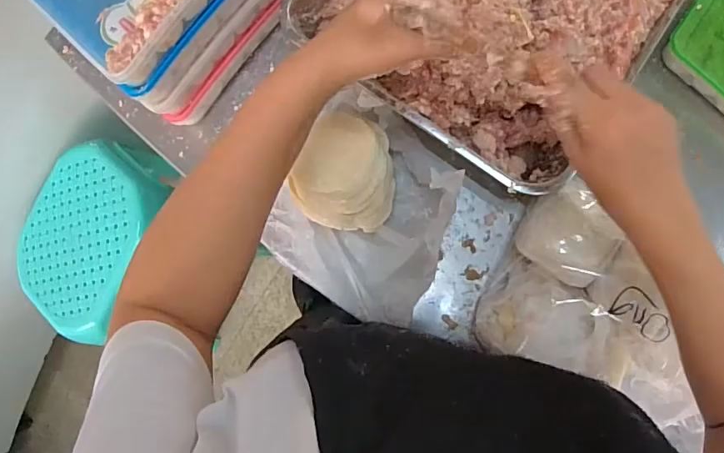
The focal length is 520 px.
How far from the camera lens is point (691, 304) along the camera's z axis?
0.282 metres

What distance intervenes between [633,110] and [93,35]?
1.598ft

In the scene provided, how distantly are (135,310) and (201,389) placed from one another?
0.077 meters

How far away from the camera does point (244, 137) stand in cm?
31.5

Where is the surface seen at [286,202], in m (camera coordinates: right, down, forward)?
(-0.078, -0.024, 0.527)

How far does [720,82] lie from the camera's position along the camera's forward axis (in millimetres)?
468

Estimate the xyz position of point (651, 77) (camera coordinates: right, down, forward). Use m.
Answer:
(0.325, -0.179, 0.506)

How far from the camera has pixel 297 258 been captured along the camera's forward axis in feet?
1.720

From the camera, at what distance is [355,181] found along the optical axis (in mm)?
463

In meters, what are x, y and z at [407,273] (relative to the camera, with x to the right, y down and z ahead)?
(0.044, 0.046, 0.503)

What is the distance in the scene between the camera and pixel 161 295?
0.313 metres

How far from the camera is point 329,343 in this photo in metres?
0.282

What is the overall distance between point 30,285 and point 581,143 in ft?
3.085

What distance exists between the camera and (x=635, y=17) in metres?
0.443

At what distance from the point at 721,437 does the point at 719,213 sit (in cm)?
28.3

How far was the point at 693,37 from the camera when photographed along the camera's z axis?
477 millimetres
